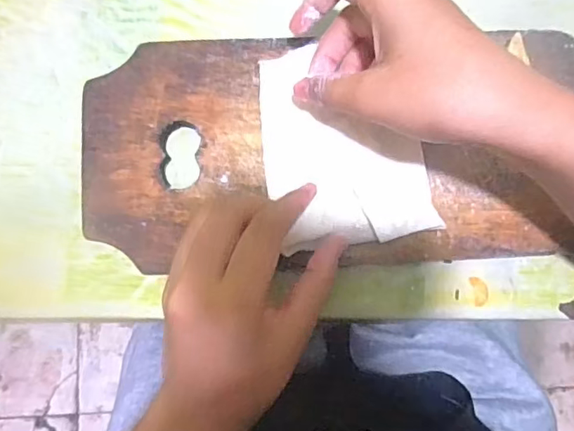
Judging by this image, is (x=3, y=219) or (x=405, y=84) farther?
(x=3, y=219)

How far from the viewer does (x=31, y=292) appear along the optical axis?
0.321m

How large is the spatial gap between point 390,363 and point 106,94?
33.5cm

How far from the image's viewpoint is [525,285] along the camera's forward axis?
1.051 ft

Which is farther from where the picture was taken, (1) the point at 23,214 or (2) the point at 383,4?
(1) the point at 23,214

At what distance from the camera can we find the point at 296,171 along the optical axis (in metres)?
0.308

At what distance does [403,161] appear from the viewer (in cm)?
30.8

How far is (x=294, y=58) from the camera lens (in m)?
0.317

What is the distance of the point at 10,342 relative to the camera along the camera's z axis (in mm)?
1051

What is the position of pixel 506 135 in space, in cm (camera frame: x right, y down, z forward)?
(9.0, -3.3, 21.7)

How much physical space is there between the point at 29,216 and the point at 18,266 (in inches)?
1.20

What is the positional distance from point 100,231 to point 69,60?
113 millimetres

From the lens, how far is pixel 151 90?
314 mm

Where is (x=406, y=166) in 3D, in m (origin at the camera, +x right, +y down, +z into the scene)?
(0.069, -0.029, 0.307)

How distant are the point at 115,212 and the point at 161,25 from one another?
12.3 cm

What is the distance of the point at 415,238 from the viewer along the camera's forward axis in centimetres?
30.7

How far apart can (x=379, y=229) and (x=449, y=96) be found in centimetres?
9.4

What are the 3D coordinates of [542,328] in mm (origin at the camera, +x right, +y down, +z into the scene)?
(496, 217, 1056)

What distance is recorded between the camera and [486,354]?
463 mm

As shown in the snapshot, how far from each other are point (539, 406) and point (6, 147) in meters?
0.464
